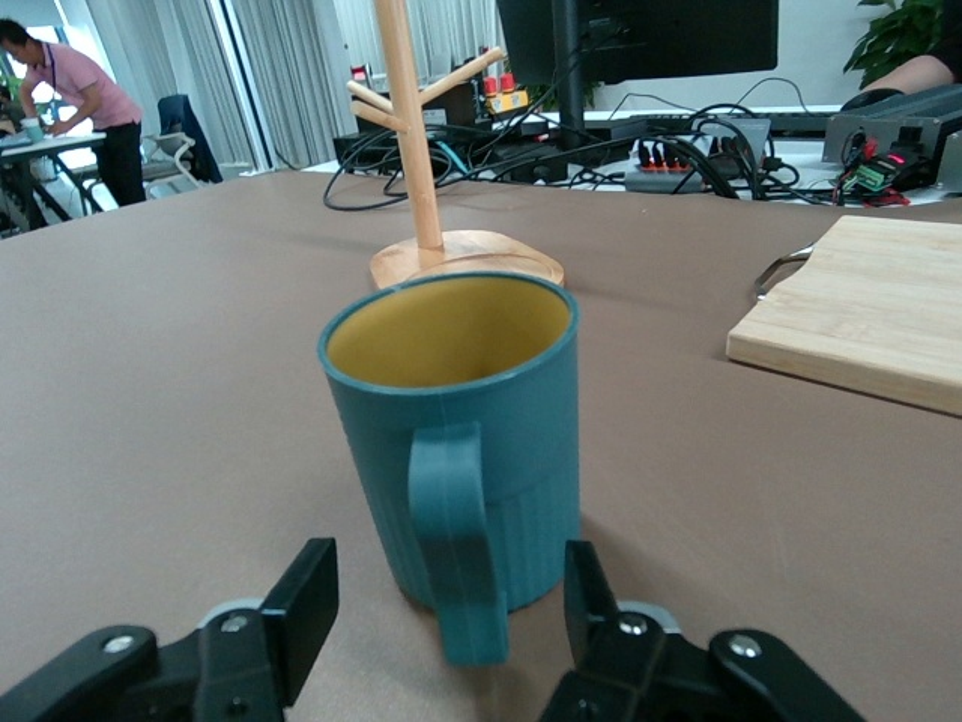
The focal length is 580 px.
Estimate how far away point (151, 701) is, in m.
0.10
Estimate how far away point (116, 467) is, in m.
0.31
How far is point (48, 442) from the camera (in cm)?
33.6
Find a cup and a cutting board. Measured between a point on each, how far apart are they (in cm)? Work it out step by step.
Cup: at (453, 369), depth ~ 23.1 cm
Cutting board: at (866, 319), depth ~ 31.5 cm
Gap in the image plane ~ 22.2 cm
Depth gap = 31.5 - 23.1 = 8.4 cm
Total distance = sqrt(gap in the image plane**2 + depth gap**2) = sqrt(22.2**2 + 8.4**2) = 23.7 cm
